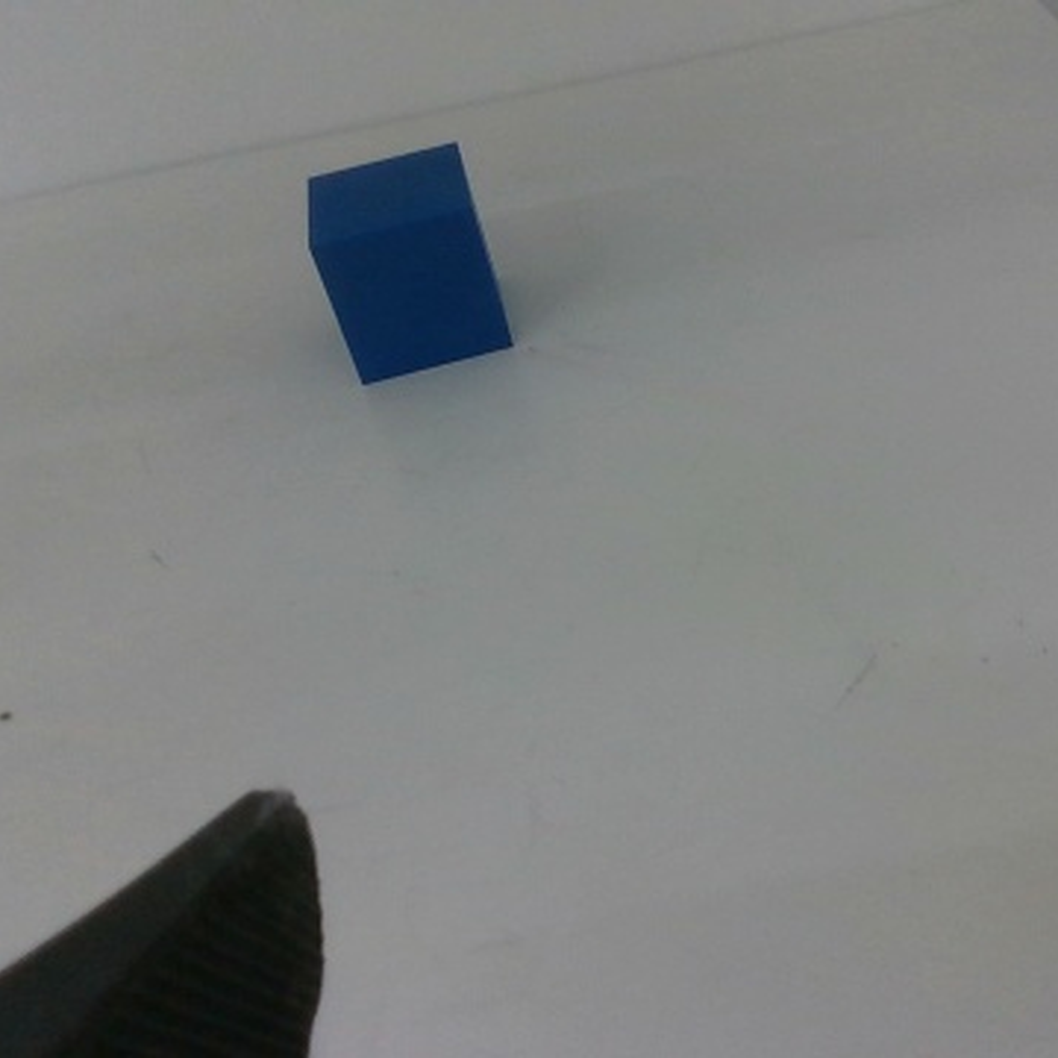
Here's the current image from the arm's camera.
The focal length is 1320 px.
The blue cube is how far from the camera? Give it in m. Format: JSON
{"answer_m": 0.408}
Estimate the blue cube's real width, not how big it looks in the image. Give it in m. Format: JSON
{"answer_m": 0.051}
